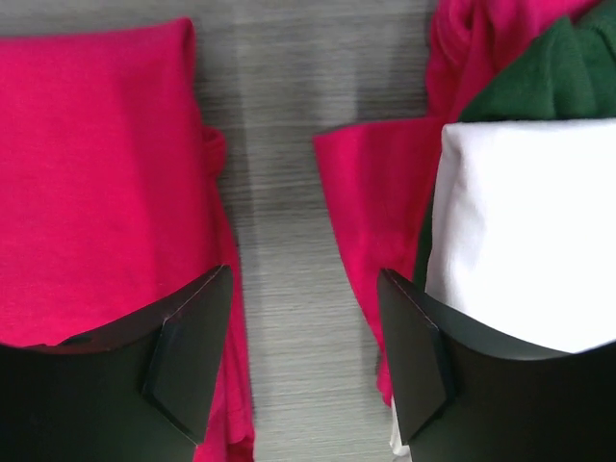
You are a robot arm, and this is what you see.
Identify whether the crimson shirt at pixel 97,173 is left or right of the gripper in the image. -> left
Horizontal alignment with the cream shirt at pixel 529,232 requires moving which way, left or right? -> right
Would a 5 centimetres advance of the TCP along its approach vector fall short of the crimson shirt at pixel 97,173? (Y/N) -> N
